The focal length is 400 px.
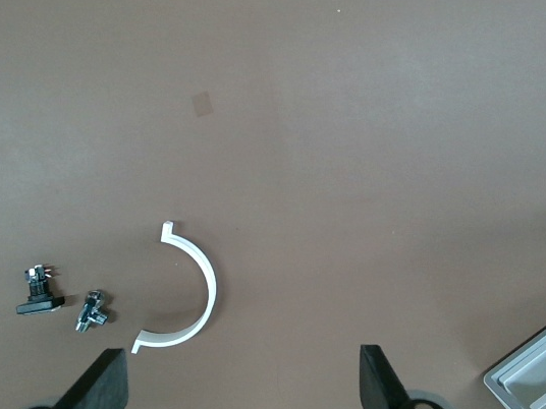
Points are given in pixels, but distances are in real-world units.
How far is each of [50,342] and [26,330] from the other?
3.8 cm

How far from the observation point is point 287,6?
512mm

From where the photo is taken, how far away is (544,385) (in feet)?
1.79

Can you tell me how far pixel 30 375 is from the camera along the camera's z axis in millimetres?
579

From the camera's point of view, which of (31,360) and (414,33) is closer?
(414,33)

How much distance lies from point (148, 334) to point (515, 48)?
639mm

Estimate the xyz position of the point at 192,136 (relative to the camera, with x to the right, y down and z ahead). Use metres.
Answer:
(-0.110, -0.092, 0.534)

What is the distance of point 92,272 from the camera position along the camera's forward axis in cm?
55.9

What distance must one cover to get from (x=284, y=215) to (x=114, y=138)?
255mm

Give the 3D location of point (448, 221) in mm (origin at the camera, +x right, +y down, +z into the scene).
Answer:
(245, 23, 550)

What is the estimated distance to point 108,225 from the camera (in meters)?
0.55

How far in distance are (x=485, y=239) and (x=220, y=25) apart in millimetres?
466

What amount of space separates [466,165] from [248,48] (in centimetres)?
33.5

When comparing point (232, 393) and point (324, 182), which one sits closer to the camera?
point (324, 182)

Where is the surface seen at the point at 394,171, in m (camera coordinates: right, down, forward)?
(0.166, -0.045, 0.541)

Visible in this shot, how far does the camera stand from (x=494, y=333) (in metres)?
0.57

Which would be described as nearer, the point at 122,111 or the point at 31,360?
the point at 122,111

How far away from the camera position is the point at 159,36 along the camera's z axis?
51.7cm

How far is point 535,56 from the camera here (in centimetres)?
52.2

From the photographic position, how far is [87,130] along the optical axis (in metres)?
0.53

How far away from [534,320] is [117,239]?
610mm
